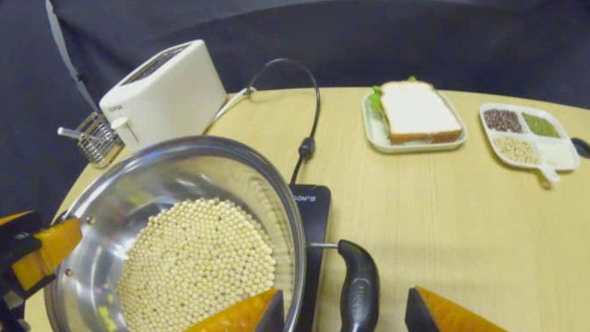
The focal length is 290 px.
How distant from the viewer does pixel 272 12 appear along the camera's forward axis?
52.1 centimetres

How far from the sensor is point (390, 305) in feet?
0.752

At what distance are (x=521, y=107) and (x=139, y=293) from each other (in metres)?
0.644

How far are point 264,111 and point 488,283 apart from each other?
472 mm

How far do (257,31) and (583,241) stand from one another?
728 mm

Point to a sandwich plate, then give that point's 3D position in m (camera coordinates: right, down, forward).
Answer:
(413, 114), at (0.167, -0.088, 0.371)

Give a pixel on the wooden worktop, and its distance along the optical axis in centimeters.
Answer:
(501, 251), 23.4 centimeters

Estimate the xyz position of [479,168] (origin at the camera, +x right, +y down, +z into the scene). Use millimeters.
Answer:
(251, -1, 324)

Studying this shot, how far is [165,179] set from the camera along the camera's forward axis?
27.8 centimetres

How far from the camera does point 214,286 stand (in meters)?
0.215

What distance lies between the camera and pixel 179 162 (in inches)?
10.63

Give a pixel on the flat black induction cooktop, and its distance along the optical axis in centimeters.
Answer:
(308, 214), 25.9 centimeters

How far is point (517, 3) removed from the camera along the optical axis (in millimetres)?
347

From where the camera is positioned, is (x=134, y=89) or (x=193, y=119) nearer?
(x=134, y=89)

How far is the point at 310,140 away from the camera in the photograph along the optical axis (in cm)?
39.9

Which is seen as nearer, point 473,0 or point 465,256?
point 465,256

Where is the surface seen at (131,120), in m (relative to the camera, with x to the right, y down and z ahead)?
(-0.246, -0.080, 0.361)

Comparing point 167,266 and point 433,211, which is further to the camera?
point 433,211

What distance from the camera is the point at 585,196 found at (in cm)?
23.2

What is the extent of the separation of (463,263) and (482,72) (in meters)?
0.513
